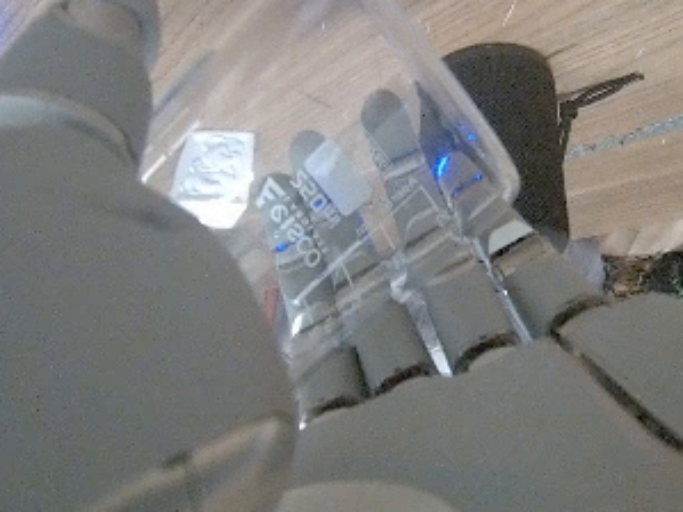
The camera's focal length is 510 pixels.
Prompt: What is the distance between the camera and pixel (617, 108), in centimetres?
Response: 32.4cm

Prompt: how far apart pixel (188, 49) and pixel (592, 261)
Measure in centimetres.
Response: 52.9cm

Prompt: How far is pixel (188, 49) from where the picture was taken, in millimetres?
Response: 281mm

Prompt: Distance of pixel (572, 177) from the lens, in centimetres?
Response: 43.6cm

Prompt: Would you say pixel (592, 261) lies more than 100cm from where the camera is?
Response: No

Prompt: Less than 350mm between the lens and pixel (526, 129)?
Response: Yes

